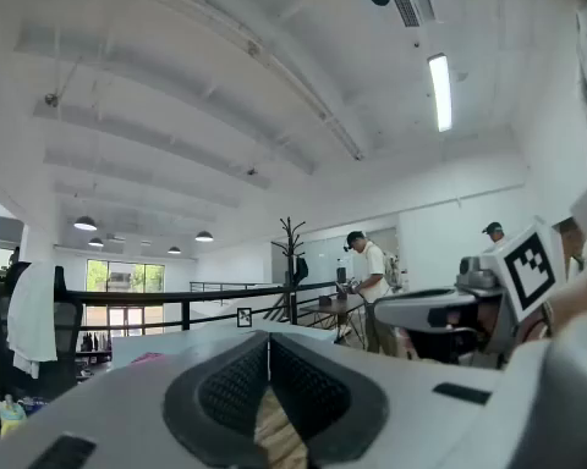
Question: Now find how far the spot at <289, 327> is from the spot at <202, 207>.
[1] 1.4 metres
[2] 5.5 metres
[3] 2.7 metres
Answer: 2

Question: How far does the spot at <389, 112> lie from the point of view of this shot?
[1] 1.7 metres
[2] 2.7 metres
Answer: 2

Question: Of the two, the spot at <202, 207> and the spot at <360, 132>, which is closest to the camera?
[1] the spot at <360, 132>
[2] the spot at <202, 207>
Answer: 1

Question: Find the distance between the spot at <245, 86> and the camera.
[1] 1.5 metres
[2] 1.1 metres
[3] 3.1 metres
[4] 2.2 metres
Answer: 4

